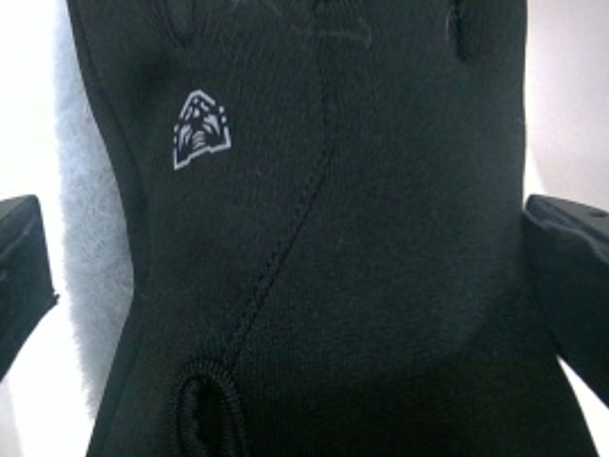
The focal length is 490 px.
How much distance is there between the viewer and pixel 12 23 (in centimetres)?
17.5

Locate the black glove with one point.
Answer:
(333, 234)

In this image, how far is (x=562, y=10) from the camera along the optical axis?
0.22 meters

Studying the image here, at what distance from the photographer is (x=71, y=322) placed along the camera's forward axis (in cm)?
16.5

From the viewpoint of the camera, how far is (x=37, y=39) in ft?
0.58

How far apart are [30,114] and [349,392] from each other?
0.16 m

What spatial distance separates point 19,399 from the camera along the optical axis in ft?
0.52

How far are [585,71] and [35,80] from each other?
0.720 ft

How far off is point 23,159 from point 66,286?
0.05m

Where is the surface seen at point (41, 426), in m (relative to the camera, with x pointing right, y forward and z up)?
(-0.090, 0.159, -0.068)

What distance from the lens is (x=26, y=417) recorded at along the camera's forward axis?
158 mm

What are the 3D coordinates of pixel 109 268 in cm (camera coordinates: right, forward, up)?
(-7.0, 16.9, -1.4)

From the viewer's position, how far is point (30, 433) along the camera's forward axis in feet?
0.52

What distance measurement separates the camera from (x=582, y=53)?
214 millimetres

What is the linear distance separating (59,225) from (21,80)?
5.9 centimetres
